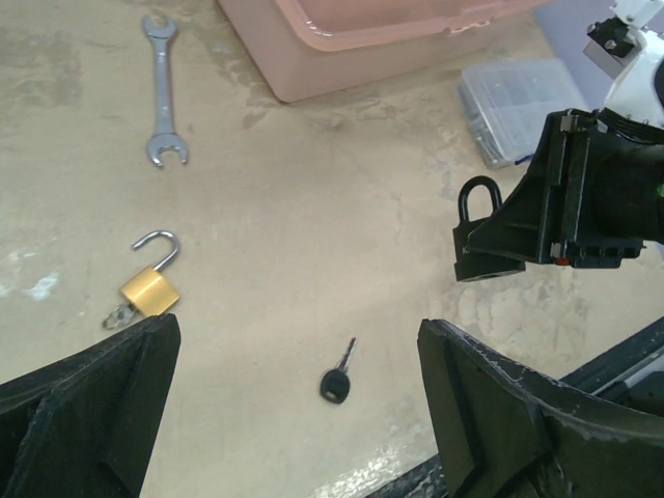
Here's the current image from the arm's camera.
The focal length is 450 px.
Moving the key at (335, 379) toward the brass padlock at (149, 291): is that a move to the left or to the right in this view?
left
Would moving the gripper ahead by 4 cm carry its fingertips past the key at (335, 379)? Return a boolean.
false
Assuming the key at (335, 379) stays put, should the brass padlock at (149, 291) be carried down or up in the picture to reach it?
down
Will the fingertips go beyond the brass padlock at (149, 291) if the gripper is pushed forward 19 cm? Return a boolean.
true
